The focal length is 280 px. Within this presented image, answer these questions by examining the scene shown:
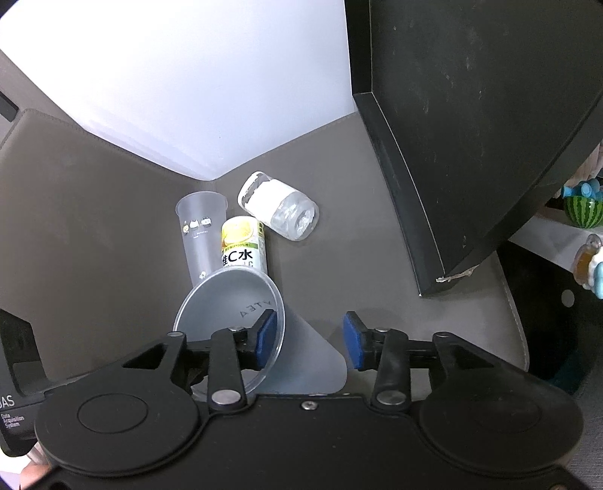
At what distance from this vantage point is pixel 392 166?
339 mm

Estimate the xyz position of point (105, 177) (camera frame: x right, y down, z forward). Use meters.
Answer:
(-0.301, -0.111, 0.323)

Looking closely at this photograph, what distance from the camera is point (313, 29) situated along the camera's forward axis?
293mm

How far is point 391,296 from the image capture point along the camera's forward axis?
29.7cm

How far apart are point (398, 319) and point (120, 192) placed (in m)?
0.41

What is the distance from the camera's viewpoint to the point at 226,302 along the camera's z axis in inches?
6.59

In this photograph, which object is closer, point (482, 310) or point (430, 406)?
point (430, 406)

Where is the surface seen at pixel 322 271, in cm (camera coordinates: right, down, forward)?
(1.5, 2.3, 34.0)

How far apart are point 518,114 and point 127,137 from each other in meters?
0.55

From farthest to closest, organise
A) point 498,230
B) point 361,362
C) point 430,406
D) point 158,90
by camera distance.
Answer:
1. point 158,90
2. point 498,230
3. point 361,362
4. point 430,406

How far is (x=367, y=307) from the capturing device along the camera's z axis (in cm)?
30.3

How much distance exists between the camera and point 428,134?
247mm

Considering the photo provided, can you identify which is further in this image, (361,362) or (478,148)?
(478,148)

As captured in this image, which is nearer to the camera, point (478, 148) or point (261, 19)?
point (478, 148)

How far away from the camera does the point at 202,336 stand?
158mm

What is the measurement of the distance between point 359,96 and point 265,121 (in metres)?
0.16

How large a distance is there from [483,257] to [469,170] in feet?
0.23

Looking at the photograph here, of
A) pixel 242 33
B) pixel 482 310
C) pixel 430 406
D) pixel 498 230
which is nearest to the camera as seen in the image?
pixel 430 406

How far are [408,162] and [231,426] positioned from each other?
1.135 ft

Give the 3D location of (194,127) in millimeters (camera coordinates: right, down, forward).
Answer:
(-200, -217, 425)

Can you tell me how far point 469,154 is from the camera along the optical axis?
18.1cm

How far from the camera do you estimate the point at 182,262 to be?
39.5cm

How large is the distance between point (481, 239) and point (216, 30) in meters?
0.39
